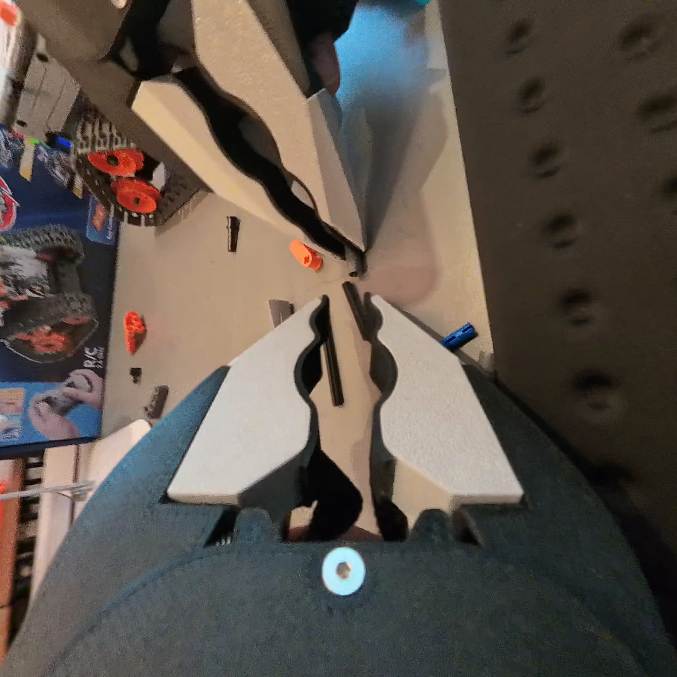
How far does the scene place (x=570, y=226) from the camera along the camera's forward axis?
9.0 cm

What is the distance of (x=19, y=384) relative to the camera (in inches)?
13.19

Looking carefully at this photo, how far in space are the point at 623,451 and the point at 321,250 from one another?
0.423 ft

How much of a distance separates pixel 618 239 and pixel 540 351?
0.109ft

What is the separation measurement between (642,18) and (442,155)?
0.066 m

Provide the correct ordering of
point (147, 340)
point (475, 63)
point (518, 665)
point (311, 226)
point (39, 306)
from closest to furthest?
point (518, 665) < point (475, 63) < point (311, 226) < point (147, 340) < point (39, 306)

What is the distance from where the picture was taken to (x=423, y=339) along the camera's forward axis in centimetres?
10.4

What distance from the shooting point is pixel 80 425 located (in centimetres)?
37.2

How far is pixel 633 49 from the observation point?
8.4cm

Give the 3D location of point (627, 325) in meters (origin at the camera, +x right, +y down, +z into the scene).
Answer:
(0.070, -0.003, 0.080)

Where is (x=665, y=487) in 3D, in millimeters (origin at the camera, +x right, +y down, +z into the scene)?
(72, 32, 74)

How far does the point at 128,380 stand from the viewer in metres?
0.347

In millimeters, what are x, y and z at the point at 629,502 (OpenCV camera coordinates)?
(67, 38, 78)

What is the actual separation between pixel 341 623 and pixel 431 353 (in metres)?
0.068

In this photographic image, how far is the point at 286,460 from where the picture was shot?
0.228 ft

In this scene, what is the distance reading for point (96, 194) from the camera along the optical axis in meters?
0.280

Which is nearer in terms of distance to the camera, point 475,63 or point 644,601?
point 644,601

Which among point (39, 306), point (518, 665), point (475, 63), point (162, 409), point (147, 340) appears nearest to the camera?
point (518, 665)

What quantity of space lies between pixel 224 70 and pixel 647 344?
0.482ft

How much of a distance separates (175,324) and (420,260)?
0.738 feet

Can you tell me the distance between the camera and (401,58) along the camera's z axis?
15.9 cm

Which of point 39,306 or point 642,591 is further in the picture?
point 39,306

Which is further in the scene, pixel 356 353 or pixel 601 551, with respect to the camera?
pixel 356 353
